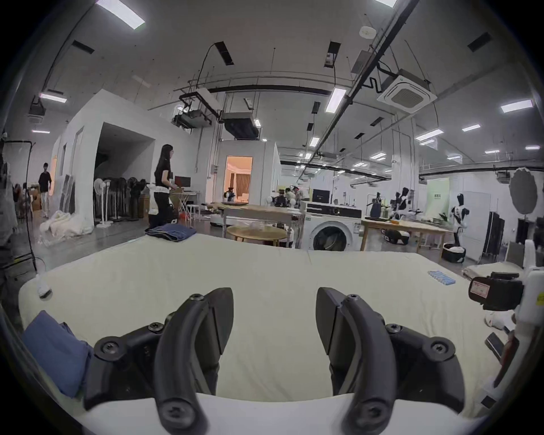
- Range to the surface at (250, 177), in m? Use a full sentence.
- Looking through the camera, the surface at (250, 177) is about 6.436 m away.
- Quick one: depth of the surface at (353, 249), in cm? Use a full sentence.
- The distance between the lens and the surface at (353, 249) is 152.3 cm.
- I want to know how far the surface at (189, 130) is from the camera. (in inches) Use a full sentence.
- The camera sees the surface at (189, 130) at a depth of 215.4 in.
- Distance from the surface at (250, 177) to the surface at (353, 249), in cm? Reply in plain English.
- Straight-line distance, the surface at (353, 249) to the surface at (250, 177): 557.0 cm.
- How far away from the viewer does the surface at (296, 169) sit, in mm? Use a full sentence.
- The camera sees the surface at (296, 169) at a depth of 8145 mm.
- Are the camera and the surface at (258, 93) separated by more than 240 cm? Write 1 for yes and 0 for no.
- 1
